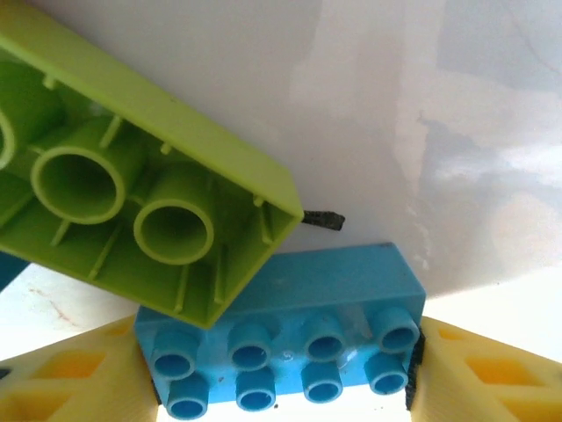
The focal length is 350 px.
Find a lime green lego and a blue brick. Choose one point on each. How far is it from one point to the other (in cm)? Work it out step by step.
Lime green lego: pixel (129, 193), depth: about 6.0 cm
Blue brick: pixel (325, 321), depth: about 7.4 cm
Offset in the image plane: about 4.5 cm
Depth offset = 7.4 - 6.0 = 1.4 cm
Straight-line distance = sqrt(offset in the image plane^2 + depth offset^2) = sqrt(4.5^2 + 1.4^2) = 4.7 cm
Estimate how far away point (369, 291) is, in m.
0.077
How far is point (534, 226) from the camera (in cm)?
9.2
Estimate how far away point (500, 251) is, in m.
0.095
